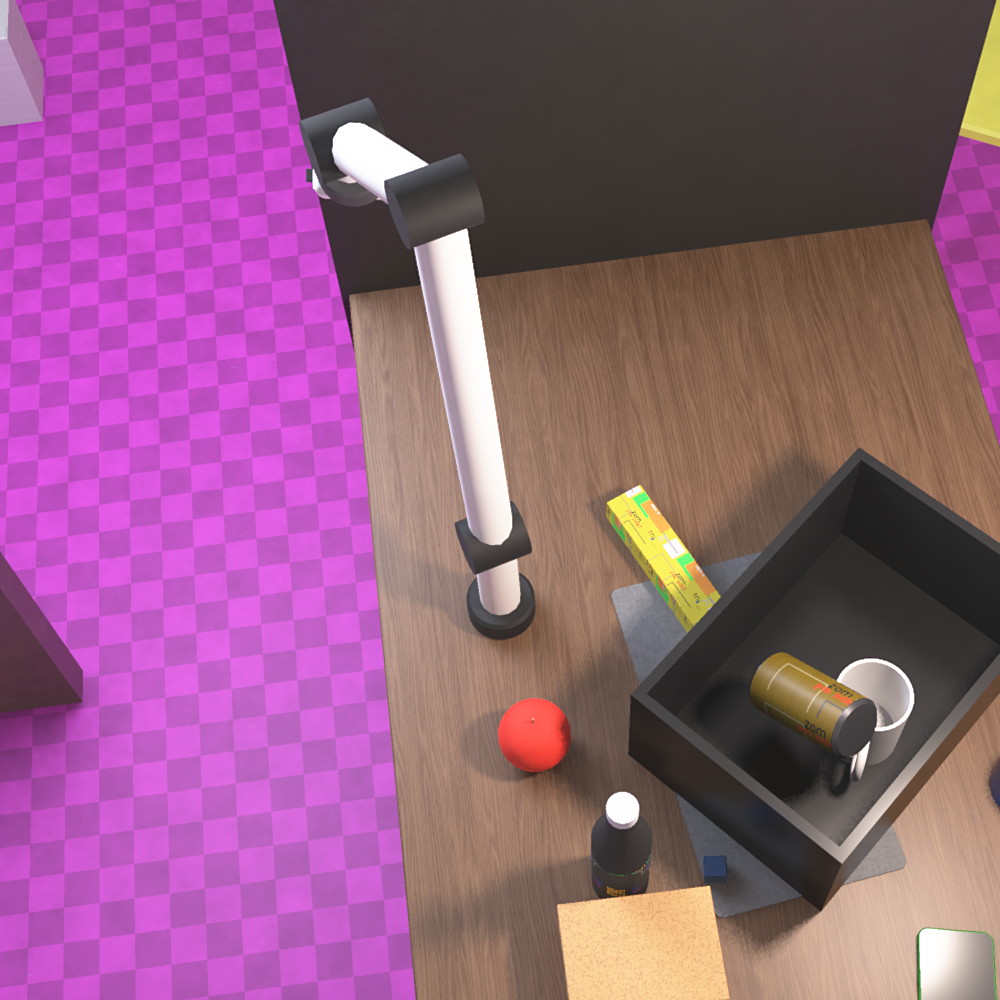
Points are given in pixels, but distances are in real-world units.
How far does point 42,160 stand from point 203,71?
38.9 cm

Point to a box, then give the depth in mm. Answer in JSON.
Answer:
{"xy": [662, 556], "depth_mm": 1857}

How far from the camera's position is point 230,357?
10.188ft

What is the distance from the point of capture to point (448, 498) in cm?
195.5

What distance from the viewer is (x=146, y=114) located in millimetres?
3418

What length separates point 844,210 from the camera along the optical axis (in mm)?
2083

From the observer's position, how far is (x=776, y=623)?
1.850m

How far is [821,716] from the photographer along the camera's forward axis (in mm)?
1622

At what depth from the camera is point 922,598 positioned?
185.5 cm

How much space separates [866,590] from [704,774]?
348 mm

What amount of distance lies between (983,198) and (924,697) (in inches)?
66.17

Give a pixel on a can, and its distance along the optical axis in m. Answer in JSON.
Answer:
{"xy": [813, 705], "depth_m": 1.632}

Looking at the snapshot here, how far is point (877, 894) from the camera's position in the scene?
1.698 metres

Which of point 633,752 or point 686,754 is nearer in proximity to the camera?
point 686,754

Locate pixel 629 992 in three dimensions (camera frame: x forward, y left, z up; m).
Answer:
(1.593, -0.126, -0.479)

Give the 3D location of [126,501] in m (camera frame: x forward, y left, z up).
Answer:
(2.963, 0.675, -0.003)

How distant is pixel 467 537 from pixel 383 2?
1.833ft

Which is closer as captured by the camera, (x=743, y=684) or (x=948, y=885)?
(x=948, y=885)
